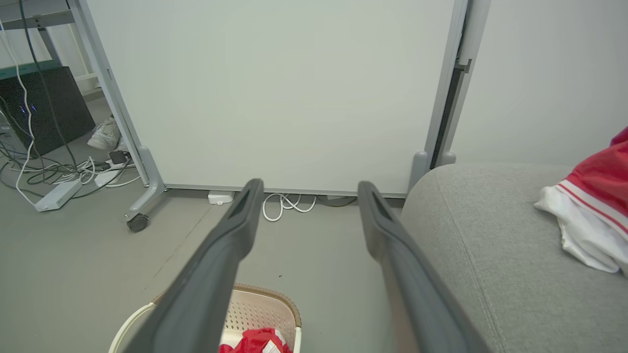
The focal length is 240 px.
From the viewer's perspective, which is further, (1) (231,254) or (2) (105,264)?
(2) (105,264)

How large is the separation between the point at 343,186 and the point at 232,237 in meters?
0.76

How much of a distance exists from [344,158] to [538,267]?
1.861 feet

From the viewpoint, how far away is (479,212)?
0.33 meters

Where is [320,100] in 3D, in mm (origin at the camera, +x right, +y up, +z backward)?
(25, 212, -681)

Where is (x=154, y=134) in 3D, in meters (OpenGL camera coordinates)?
(-0.539, 0.140, -0.815)

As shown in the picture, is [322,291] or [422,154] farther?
[422,154]

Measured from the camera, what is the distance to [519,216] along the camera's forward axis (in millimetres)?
303

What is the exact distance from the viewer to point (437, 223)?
362 mm

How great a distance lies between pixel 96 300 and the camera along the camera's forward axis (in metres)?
0.61

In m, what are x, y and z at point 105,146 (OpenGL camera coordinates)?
(-1.079, 0.149, -1.222)

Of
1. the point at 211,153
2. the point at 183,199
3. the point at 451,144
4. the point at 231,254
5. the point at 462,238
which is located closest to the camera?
the point at 231,254

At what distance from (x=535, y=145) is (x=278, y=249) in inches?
31.92

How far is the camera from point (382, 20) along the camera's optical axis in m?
0.56

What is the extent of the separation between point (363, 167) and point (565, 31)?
58.5cm

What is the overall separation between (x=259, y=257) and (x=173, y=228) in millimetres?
352

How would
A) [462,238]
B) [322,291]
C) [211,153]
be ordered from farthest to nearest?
[211,153]
[322,291]
[462,238]

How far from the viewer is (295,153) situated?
0.78 m

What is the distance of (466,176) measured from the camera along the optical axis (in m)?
0.41

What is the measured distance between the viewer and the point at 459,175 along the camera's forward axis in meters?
0.42

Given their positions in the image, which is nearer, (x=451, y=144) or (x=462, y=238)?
(x=462, y=238)

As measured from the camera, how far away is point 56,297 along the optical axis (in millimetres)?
614

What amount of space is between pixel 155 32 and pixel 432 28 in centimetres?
72.3
